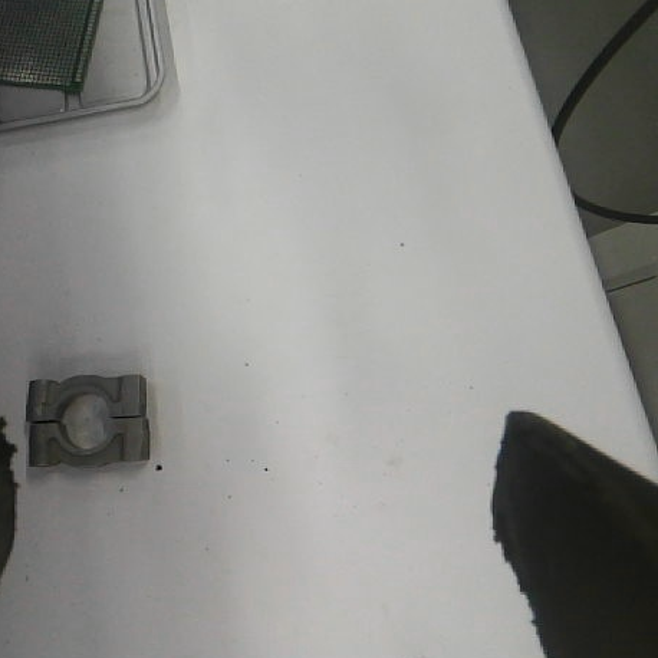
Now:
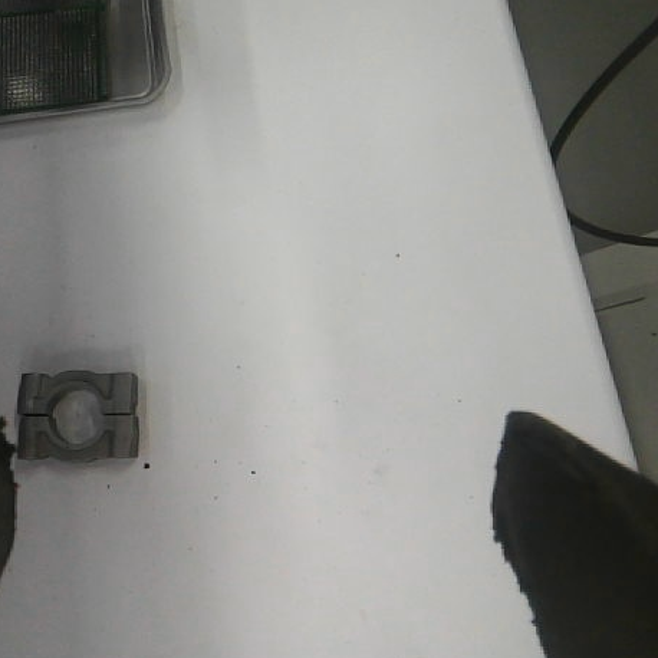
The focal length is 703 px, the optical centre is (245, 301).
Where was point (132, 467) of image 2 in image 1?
[145, 470]
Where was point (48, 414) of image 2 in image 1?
[57, 420]
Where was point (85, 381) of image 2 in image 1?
[93, 385]
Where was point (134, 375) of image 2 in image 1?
[142, 377]
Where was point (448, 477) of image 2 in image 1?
[463, 467]
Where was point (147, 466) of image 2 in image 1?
[159, 468]
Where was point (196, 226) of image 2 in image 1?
[197, 225]
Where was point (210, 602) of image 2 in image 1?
[228, 602]
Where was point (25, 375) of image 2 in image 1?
[32, 382]
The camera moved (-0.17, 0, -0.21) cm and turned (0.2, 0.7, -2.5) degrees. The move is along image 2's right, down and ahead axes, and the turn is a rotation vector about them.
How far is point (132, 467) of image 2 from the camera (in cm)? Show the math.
Match in image 1: (145, 470)
Lens distortion: small
With the camera's turn undone = (145, 470) rotated by (-0.2, -0.7, 2.5) degrees = (129, 468)
Disparity in x = 129 - 132 = -3 px, too small to triangulate
Depth by eye ≈ 31.6 cm
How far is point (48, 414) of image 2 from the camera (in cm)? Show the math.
Match in image 1: (57, 420)
Lens distortion: small
With the camera's turn undone = (57, 420) rotated by (-0.2, -0.7, 2.5) degrees = (43, 414)
Disparity in x = 43 - 48 = -5 px, too small to triangulate
Depth by eye ≈ 31.5 cm
